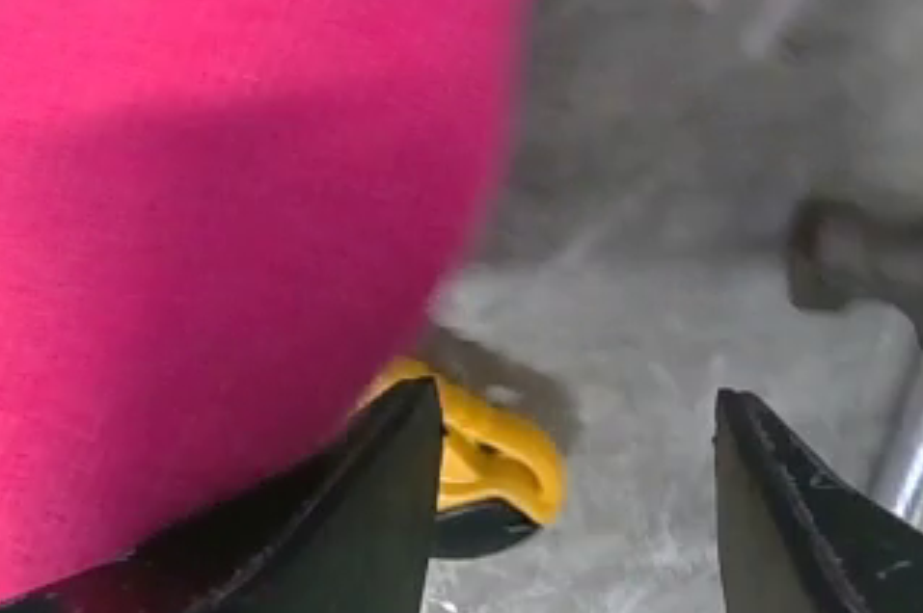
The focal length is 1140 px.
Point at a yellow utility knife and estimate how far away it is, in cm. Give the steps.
Pixel: (499, 478)
Endpoints: (446, 379), (514, 545)
Apparent size = sqrt((514 - 446)^2 + (545 - 379)^2) = 179 px
Real size: about 3.1 cm
Depth = focal length * real size / apparent size = 1140 * 3.1 / 179 = 19.7 cm
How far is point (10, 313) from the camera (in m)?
0.09
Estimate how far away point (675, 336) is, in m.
0.19
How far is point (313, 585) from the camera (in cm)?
9.0
